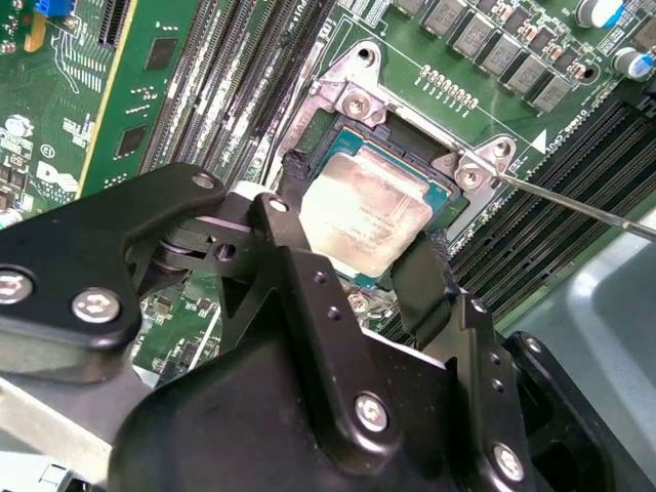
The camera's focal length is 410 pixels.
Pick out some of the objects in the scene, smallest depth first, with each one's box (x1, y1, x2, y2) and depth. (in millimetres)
- green RAM module: [80, 0, 198, 196]; 106 mm
- black RAM slot: [98, 0, 130, 50]; 114 mm
- cylindrical capacitor: [613, 47, 654, 80]; 115 mm
- metal CPU socket bracket: [279, 41, 517, 239]; 126 mm
- green motherboard: [0, 0, 656, 385]; 137 mm

